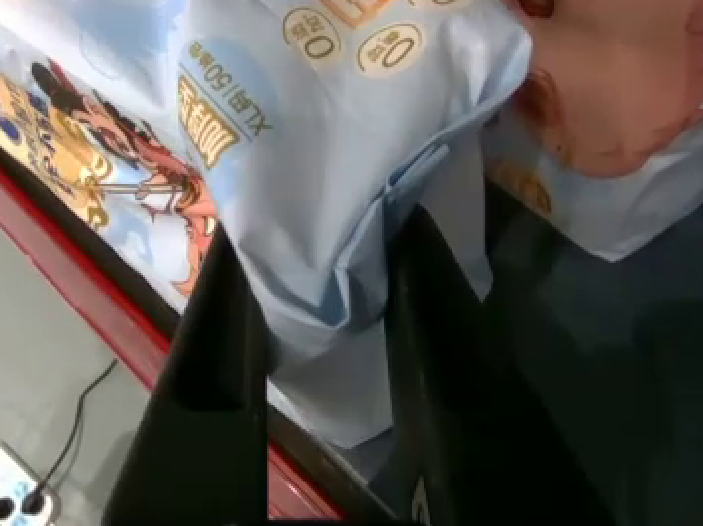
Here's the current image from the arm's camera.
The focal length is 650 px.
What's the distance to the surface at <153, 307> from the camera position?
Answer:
212 mm
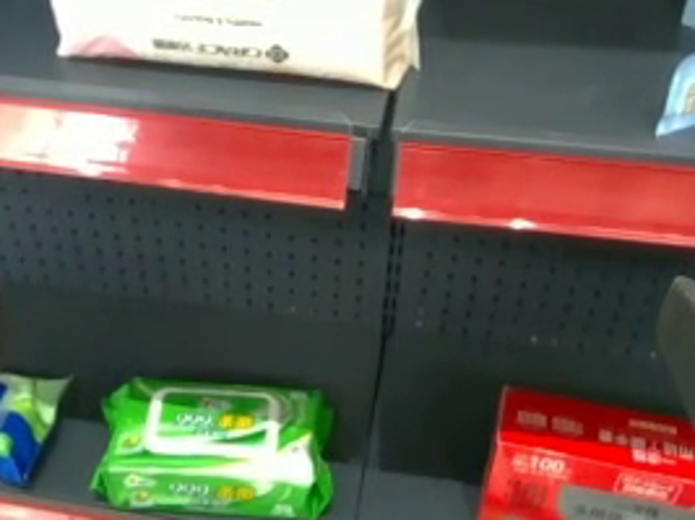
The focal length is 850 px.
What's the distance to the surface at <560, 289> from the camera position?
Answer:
786 mm
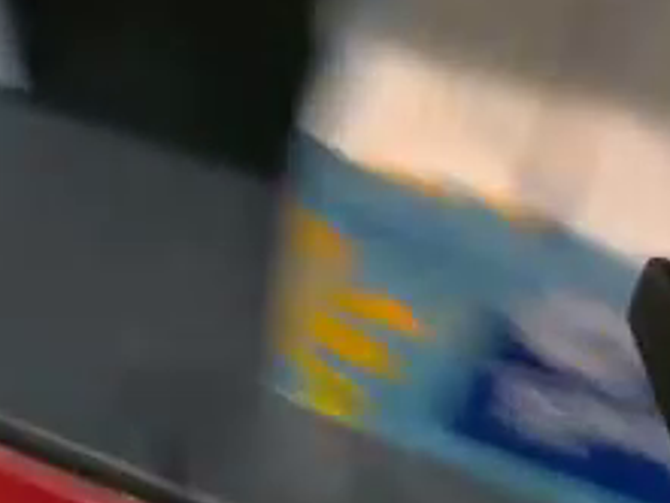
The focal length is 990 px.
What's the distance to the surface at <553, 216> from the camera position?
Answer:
195 mm
